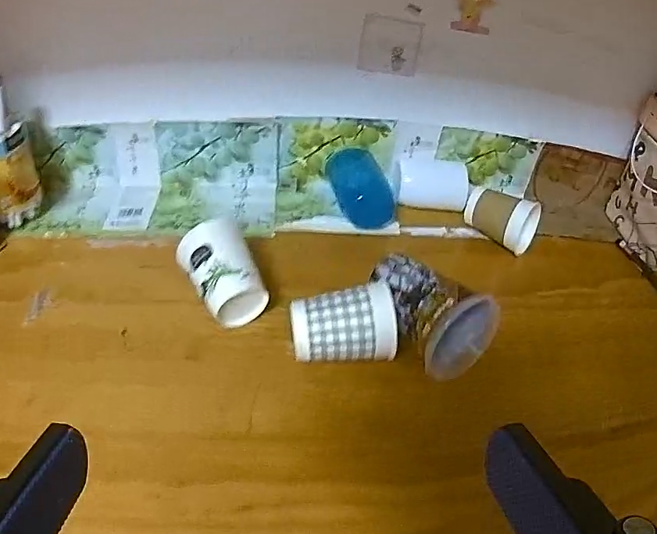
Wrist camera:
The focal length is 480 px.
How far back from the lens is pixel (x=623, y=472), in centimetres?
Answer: Estimated at 37.1 centimetres.
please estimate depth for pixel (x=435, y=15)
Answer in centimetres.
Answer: I'd estimate 50.8 centimetres.
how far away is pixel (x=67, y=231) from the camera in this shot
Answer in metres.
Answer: I'd estimate 0.547 metres.
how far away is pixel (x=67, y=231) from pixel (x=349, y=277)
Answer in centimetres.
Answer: It comes to 35.9 centimetres.
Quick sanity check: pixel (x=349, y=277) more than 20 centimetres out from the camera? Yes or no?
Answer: yes
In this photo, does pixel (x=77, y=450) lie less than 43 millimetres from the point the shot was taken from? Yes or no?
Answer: no
